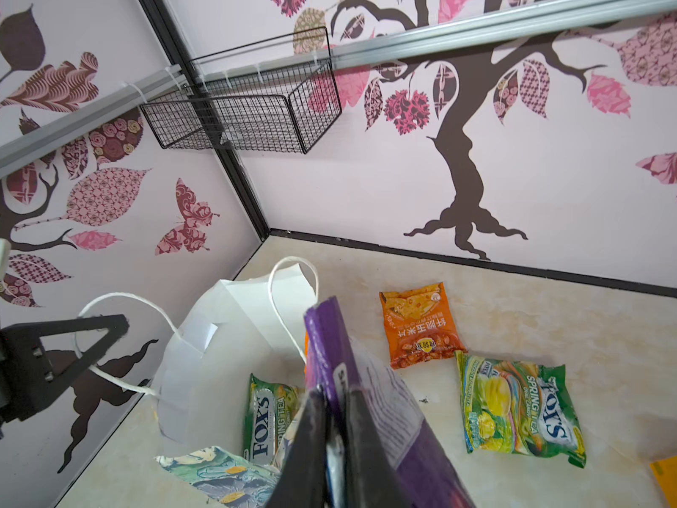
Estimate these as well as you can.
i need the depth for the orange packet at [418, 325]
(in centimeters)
54.3
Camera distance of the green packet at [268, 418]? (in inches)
16.8
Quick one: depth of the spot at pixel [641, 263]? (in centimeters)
52.6
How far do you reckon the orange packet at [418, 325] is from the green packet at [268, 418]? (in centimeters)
29.6
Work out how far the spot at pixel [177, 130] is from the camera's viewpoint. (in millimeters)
617
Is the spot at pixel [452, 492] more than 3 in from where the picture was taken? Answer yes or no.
Yes
